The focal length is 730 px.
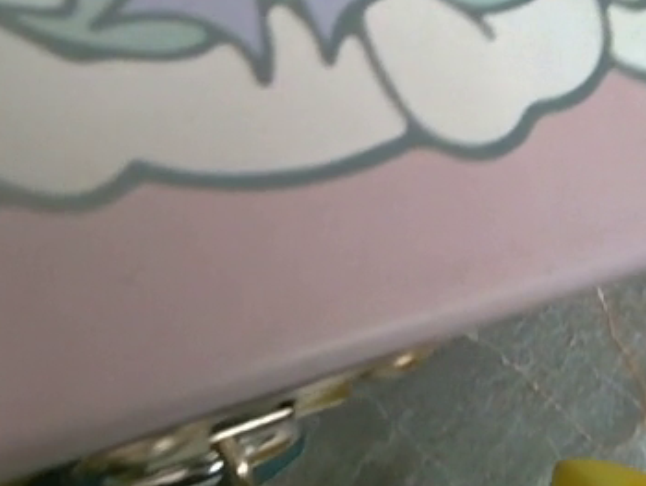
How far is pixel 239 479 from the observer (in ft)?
0.24

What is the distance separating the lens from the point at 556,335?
5.15 inches

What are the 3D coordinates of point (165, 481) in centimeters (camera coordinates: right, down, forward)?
(-1.6, 2.4, 7.2)

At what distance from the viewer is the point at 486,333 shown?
126mm

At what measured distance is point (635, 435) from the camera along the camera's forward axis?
130 millimetres

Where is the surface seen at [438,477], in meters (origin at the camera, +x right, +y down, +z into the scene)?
(0.018, 0.037, 0.115)

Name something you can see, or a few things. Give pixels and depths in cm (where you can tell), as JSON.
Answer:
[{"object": "padlock", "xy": [196, 455], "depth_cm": 7.2}, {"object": "tin", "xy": [266, 243]}]

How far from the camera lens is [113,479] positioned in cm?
7.0

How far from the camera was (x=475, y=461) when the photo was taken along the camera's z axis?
0.388 feet

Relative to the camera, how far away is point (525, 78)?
1.93 inches

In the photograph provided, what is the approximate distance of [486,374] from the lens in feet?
0.41
